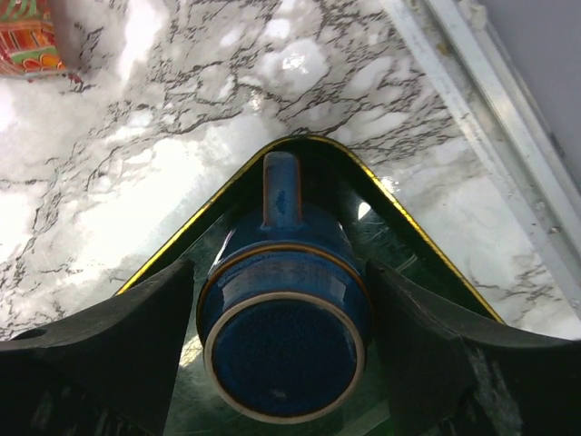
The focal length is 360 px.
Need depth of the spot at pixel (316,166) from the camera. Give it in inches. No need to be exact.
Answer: 7 in
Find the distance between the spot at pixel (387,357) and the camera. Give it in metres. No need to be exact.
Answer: 0.11 m
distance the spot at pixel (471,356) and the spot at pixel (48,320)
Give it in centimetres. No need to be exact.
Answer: 22 cm
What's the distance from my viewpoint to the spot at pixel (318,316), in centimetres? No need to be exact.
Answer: 11 cm
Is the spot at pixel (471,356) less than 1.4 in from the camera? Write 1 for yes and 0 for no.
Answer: 0
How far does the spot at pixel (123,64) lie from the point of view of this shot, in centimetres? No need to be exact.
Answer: 16 cm
